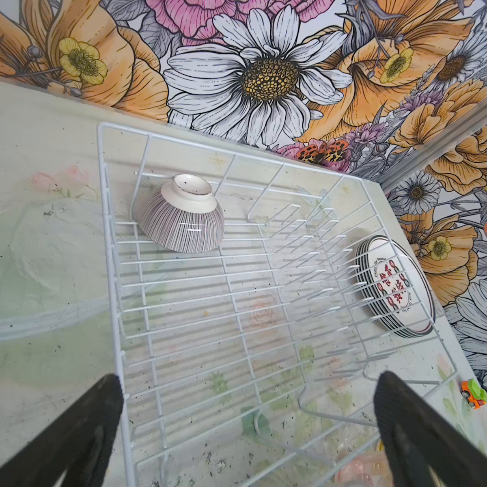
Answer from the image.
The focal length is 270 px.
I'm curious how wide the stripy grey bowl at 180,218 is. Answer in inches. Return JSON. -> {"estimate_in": 3.7}
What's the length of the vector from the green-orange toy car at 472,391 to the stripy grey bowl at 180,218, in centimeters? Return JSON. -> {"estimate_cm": 67.4}
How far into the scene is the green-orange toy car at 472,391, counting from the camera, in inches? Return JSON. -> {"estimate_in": 22.2}
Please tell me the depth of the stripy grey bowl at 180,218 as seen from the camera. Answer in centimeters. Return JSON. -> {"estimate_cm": 31.4}
